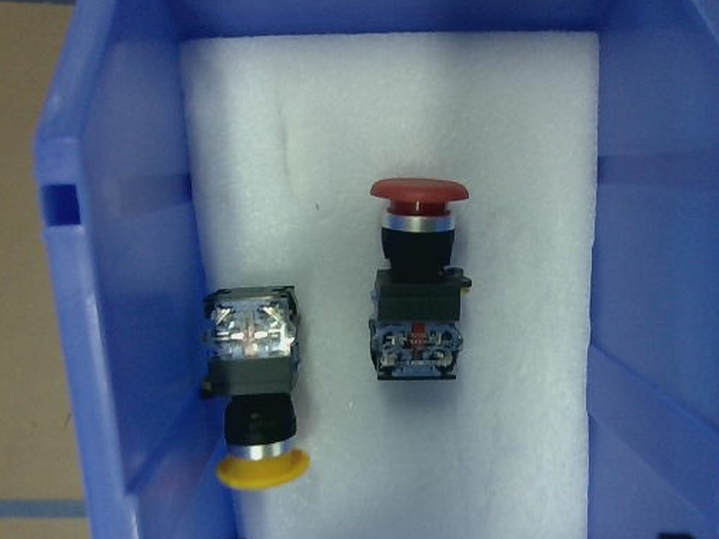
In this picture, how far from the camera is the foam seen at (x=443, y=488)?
30.0 centimetres.
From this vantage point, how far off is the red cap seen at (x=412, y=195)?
It's about 24.6 centimetres away.
